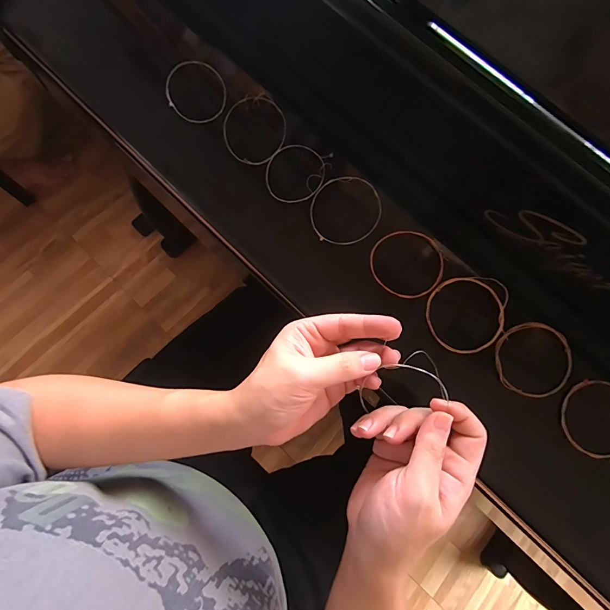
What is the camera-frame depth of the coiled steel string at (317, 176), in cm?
37.4
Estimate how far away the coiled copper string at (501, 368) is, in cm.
34.2
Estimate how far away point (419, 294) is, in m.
0.356
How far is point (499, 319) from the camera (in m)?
0.332
